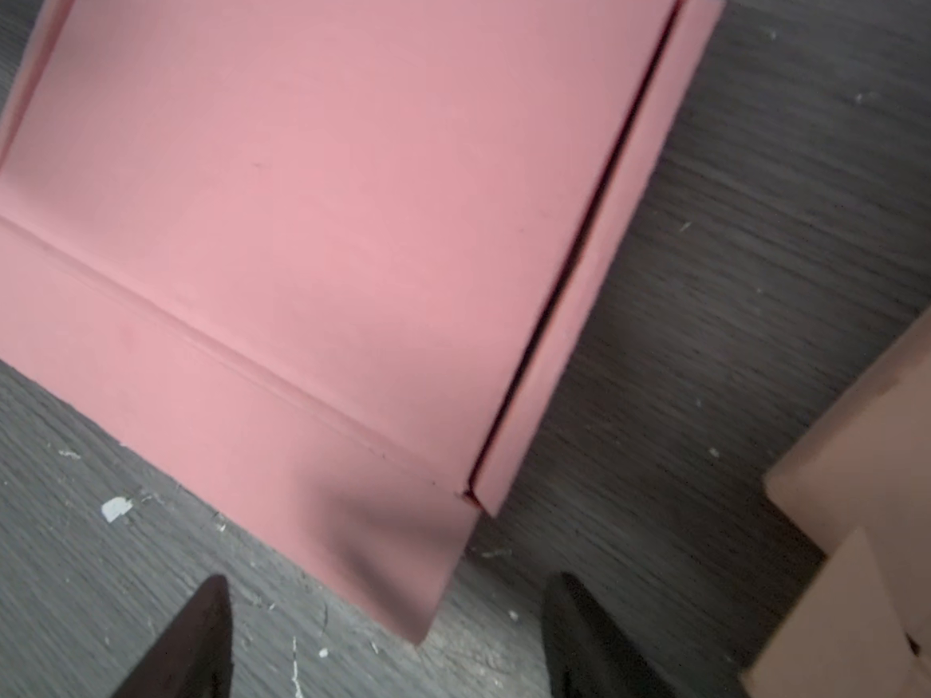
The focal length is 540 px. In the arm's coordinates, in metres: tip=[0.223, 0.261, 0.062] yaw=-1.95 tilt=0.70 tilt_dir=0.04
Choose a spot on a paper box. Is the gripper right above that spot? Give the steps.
Paper box: pixel (338, 116)
Going straight down, the gripper lands at: (409, 573)
Gap right in the picture ≈ -0.013 m
Gap up in the picture ≈ 0.090 m
Picture right, in the arm's axes = (cos(yaw), sin(yaw)) = (cos(-1.95), sin(-1.95)) = (-0.370, -0.929)
Picture up, in the arm's axes = (-sin(yaw), cos(yaw)) = (0.929, -0.370)
Move = gap right * picture right + gap up * picture up = -0.013 * (-0.370, -0.929) + 0.090 * (0.929, -0.370) = (0.088, -0.021) m
Target = tip + move = (0.223, 0.261) + (0.088, -0.021) = (0.311, 0.240) m
Distance to move = sqrt(0.088^2 + (-0.021)^2) = 0.090 m
Lined up (within 0.02 m)? 0.090 >= 0.02, so no
